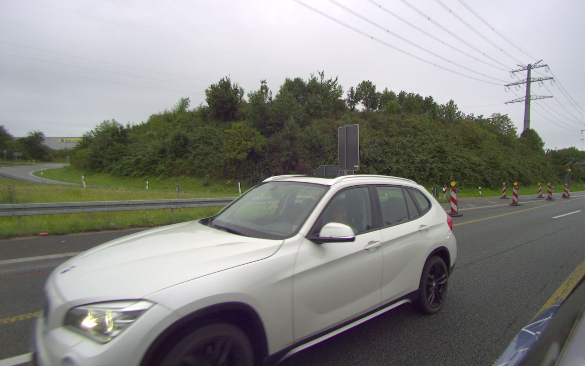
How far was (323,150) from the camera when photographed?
3479 centimetres

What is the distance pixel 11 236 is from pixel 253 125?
31.7 m

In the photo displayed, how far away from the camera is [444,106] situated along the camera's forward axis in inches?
2619

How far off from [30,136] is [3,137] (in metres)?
8.73

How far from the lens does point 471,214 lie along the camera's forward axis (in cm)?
1300

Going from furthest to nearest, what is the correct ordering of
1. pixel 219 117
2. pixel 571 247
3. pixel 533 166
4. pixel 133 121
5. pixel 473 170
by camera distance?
pixel 533 166 → pixel 133 121 → pixel 219 117 → pixel 473 170 → pixel 571 247

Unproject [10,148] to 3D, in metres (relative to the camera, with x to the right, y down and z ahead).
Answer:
(-67.04, -7.22, 72.86)

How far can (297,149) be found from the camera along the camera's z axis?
115ft

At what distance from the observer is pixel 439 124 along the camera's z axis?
57.0 meters

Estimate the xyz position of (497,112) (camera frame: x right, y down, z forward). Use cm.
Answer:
(4867, -1496, 7047)

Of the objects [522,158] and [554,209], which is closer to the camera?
[554,209]

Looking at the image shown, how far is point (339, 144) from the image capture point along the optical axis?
14.6 meters

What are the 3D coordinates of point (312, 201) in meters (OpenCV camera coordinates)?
(0.29, 0.26, 3.73)

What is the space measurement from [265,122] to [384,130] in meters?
15.6

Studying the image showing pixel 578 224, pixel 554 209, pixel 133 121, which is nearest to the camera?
pixel 578 224

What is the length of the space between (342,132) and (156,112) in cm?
5223

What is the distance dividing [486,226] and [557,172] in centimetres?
7747

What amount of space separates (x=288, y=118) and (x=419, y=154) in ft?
57.9

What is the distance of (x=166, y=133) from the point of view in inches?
1673

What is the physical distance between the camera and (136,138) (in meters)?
44.1

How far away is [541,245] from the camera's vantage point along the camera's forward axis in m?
7.11

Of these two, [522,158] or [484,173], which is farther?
[522,158]

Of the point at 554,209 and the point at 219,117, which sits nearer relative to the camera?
the point at 554,209
